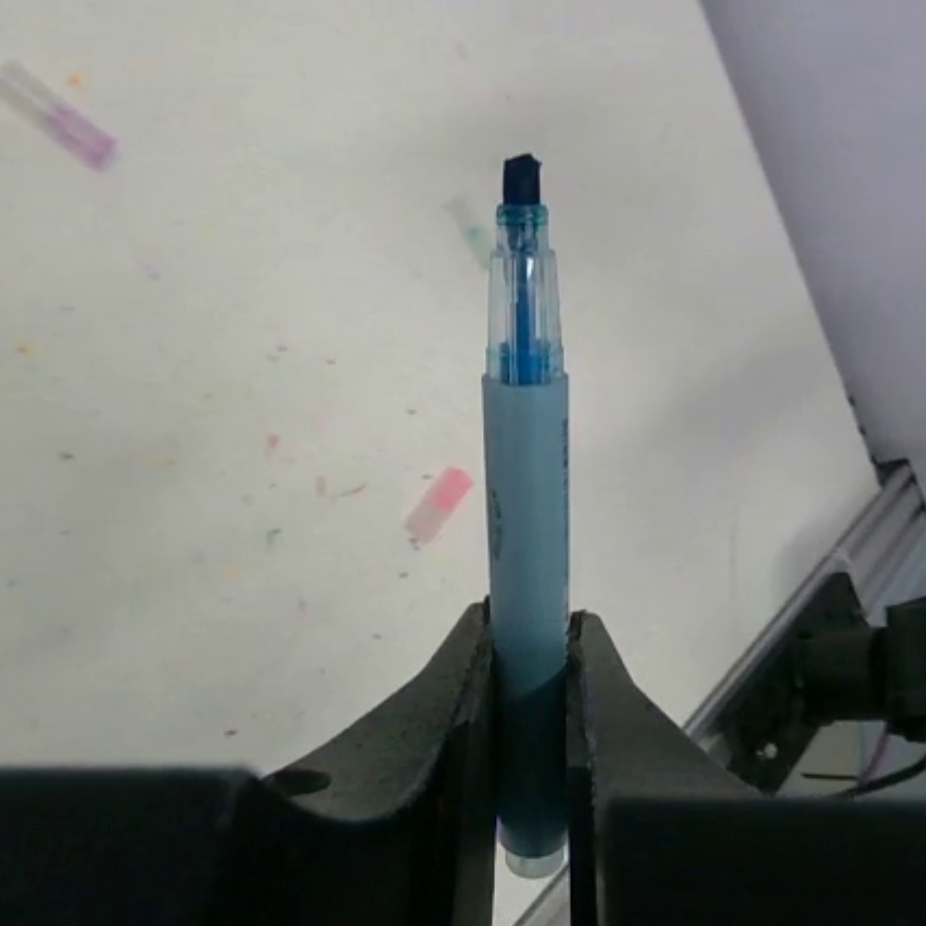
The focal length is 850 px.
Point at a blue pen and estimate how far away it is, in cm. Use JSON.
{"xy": [523, 384], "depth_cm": 10.3}
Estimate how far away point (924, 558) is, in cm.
79.4
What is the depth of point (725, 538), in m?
0.573
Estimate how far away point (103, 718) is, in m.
0.292
